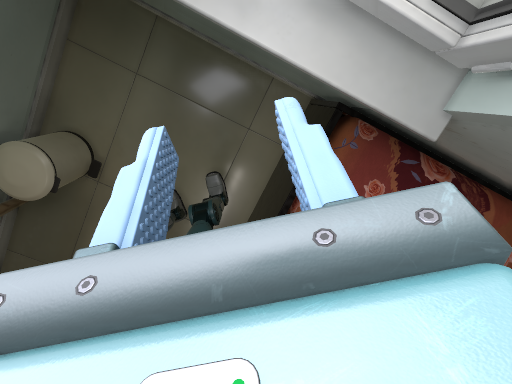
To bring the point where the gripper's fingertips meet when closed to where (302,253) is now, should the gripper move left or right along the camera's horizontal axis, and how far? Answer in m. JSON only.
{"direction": "right", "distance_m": 0.025}

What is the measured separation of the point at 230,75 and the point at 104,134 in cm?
70.7

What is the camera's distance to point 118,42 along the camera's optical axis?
142.5 cm

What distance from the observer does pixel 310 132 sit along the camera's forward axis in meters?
0.113

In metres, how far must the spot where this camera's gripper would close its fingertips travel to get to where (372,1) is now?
0.465

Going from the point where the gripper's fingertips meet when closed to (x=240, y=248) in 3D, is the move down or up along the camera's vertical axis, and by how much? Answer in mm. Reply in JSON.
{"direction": "down", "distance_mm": 42}

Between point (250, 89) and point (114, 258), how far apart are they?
1540 mm

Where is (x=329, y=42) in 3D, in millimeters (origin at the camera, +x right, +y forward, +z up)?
(137, 567, 278)

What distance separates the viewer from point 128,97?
1502mm

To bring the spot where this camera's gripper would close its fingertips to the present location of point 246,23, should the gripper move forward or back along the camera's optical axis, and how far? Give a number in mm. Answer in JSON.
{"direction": "forward", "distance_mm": 402}

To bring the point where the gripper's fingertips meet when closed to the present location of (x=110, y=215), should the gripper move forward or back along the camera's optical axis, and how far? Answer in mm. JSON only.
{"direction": "back", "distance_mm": 49}

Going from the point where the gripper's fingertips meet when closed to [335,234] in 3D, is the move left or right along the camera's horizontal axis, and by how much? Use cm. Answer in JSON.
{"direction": "right", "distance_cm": 3.1}

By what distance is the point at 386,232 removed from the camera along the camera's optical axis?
5.9 cm

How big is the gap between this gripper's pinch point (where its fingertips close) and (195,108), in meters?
1.466

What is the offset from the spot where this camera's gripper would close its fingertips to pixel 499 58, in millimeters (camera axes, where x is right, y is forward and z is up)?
(376, 302, 168)

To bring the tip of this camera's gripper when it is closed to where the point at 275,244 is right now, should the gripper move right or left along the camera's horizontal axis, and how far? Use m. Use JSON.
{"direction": "right", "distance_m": 0.020}

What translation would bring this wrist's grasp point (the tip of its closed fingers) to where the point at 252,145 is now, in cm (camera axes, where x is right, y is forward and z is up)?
(-0.3, 145.3, 21.5)

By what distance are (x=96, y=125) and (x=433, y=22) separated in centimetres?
151.9

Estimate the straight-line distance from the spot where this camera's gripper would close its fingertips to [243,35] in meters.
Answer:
0.483

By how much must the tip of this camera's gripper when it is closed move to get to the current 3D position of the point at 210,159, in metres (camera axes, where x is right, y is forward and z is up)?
(-0.226, 1.467, 0.143)
